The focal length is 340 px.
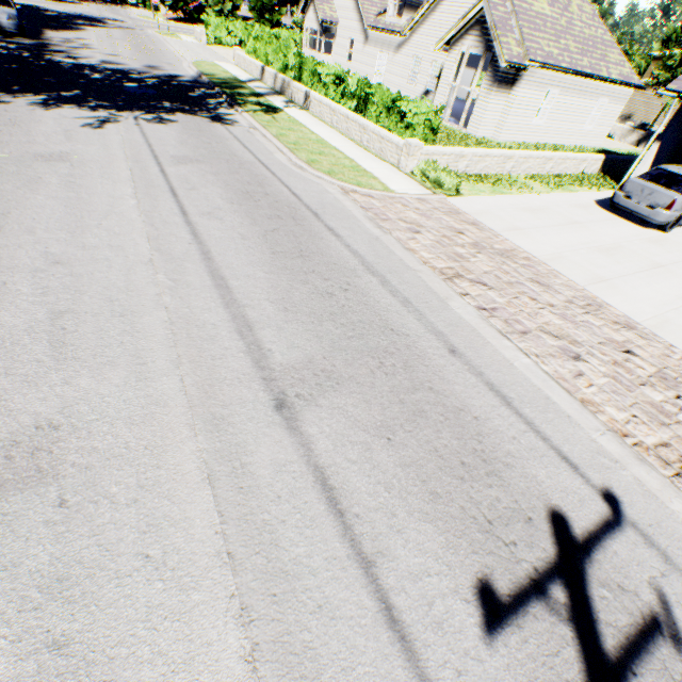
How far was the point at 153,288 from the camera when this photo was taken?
198 inches

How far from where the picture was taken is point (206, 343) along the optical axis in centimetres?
440

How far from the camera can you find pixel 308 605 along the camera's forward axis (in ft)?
8.57

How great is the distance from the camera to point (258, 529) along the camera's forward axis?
294 centimetres

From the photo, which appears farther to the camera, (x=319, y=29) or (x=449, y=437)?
(x=319, y=29)

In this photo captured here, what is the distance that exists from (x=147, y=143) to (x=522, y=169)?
13396 mm

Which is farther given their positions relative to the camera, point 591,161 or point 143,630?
point 591,161

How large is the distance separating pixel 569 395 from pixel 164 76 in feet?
71.5

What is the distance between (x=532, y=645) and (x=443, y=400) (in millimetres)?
2344

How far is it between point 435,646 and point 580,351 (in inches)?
190

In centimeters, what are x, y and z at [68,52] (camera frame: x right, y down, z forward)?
(-1366, -1446, 1711)

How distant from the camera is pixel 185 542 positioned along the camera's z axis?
9.13 feet

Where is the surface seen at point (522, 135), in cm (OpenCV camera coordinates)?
(1024, -1156, 1922)

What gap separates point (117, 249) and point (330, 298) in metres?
3.57

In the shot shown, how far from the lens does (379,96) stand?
12.5 metres

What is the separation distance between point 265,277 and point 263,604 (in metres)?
4.39

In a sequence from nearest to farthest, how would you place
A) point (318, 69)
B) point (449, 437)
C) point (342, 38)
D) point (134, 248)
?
point (449, 437) → point (134, 248) → point (318, 69) → point (342, 38)

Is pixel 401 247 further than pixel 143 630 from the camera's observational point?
Yes

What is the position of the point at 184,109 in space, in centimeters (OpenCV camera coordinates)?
(-586, -870, 1280)

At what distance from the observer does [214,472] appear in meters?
3.23

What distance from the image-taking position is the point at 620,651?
2.71m

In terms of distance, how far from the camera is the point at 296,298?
5387 millimetres

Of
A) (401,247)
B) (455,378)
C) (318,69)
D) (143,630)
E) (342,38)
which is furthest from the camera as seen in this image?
(342,38)
